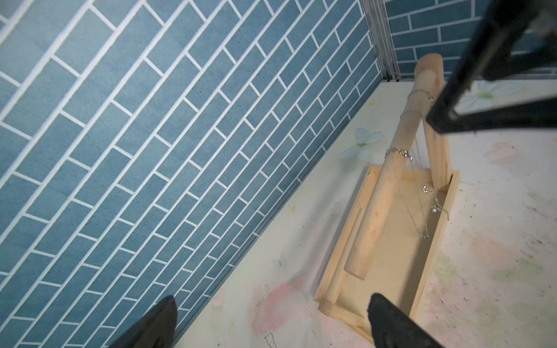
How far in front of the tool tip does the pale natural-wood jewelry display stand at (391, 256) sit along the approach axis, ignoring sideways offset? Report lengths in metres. Approximately 0.20 meters.
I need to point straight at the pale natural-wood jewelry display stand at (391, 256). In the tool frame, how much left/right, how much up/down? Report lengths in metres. 0.22 meters to the right, 0.18 meters down.
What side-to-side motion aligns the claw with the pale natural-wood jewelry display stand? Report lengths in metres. 0.22 meters to the right.
